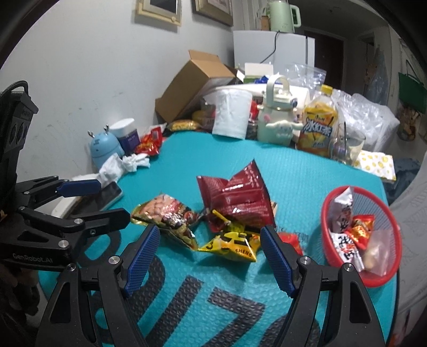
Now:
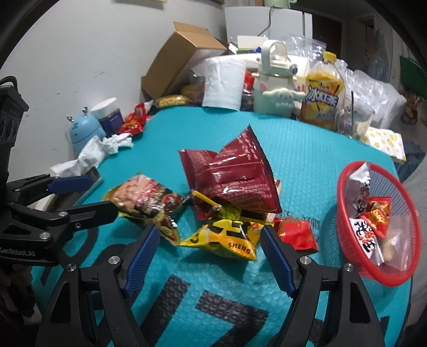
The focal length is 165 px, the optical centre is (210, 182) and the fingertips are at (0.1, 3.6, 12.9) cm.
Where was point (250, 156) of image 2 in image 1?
[254, 184]
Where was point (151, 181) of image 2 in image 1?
[174, 200]
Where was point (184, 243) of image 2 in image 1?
[201, 249]
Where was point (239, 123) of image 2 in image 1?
[244, 151]
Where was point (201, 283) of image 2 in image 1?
[213, 282]
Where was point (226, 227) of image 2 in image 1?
[234, 237]
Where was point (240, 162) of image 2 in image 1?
[245, 189]
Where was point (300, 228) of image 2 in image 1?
[290, 241]
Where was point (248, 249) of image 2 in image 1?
[250, 253]
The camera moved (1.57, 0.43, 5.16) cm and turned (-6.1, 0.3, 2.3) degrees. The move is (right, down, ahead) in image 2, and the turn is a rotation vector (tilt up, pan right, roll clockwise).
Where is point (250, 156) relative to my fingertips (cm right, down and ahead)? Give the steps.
Match in image 1: (254, 184)
Lens distortion: small
With the camera's turn undone = (254, 184) rotated by (6.1, -0.3, -2.3) degrees = (253, 165)
Shift in y = 165 - 156 = 9 px, too small to triangulate
Depth by eye ≈ 16.2 cm
Right of the camera ≈ 4.2 cm
Down from the camera ≈ -2.7 cm
Offset = (right, down, depth) - fingertips = (4.2, -2.7, 16.2) - (0.1, 3.6, 12.9) = (4.1, -6.3, 3.3) cm
Between the fingers? no
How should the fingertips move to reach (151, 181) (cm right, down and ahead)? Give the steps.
Match in image 1: (174, 200)
Lens distortion: too large to triangulate
Depth by eye ≈ 17.7 cm
Right of the camera ≈ -6.6 cm
Down from the camera ≈ -0.1 cm
Offset = (right, down, depth) - fingertips = (-6.6, -0.1, 17.7) - (0.1, 3.6, 12.9) = (-6.7, -3.7, 4.8) cm
Between the fingers? no
